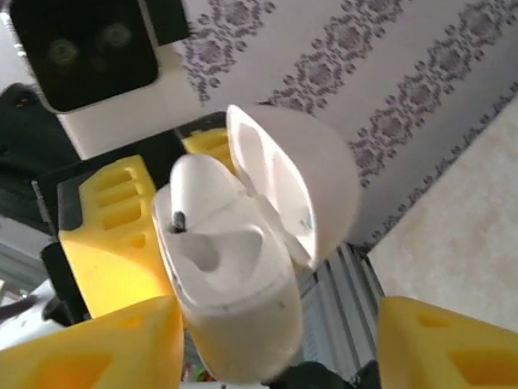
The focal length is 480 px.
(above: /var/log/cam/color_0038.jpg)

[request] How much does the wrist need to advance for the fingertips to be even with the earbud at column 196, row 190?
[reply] approximately 10 mm
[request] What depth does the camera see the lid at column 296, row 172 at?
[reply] approximately 77 mm
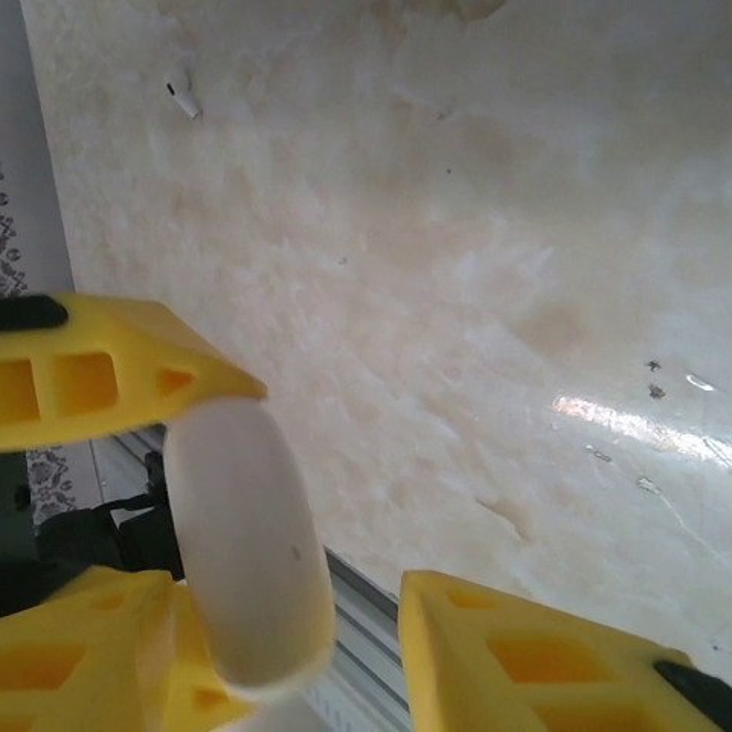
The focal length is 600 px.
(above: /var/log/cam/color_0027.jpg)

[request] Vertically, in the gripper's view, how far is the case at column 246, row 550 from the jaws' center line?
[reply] up: 10 mm
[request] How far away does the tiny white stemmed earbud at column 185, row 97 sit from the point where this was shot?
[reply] approximately 341 mm
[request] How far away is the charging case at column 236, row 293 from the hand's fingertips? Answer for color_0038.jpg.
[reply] approximately 19 mm
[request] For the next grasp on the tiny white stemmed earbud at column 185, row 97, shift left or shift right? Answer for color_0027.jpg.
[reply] left
